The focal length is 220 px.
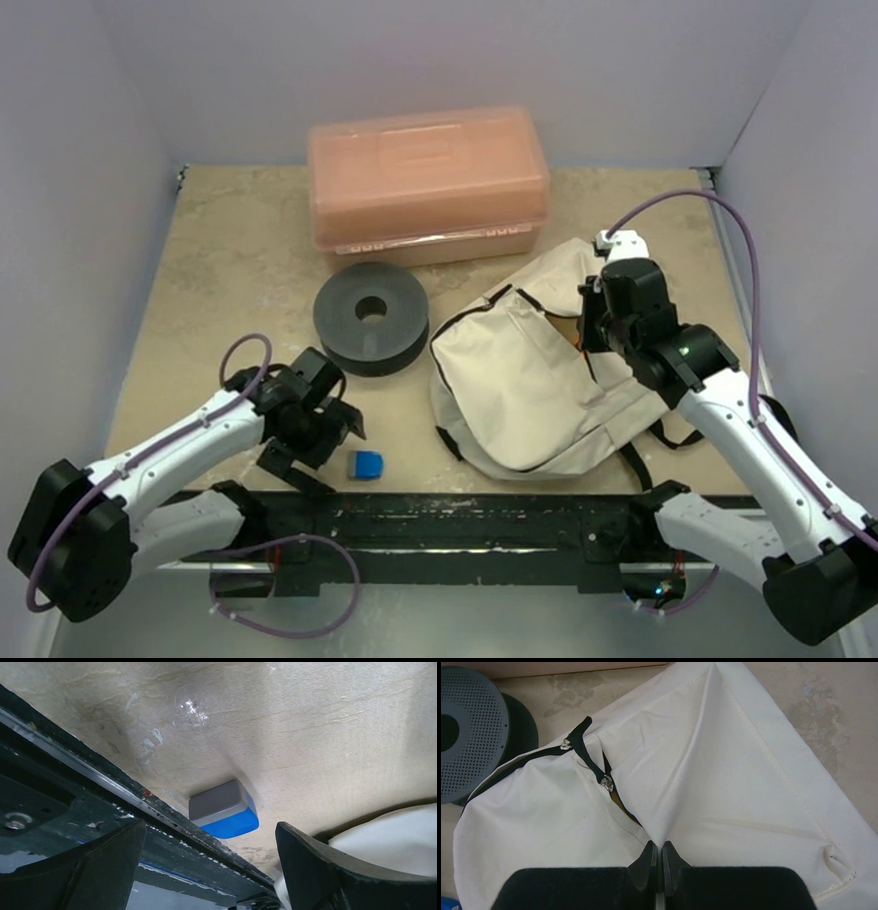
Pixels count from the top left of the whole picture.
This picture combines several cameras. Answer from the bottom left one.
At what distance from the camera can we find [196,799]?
0.562ft

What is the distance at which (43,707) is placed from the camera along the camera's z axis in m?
0.105

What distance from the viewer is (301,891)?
10.1cm

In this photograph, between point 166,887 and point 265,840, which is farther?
point 166,887

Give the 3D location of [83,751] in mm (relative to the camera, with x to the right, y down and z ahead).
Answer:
(-82, -21, 132)

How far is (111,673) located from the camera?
9.7 cm

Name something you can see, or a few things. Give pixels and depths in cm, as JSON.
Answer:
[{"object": "block", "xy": [222, 809], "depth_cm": 15.7}]

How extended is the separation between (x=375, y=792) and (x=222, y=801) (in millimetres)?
146

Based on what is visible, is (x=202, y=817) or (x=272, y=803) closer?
(x=202, y=817)

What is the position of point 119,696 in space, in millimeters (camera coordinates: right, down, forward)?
(-49, -43, 105)

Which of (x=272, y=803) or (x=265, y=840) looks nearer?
(x=272, y=803)

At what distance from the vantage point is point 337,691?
0.116 m

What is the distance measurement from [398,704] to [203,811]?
0.450ft

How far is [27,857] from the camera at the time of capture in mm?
213

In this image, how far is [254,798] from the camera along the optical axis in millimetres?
188

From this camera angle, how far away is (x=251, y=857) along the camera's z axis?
0.300 metres

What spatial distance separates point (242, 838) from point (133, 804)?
0.126 m
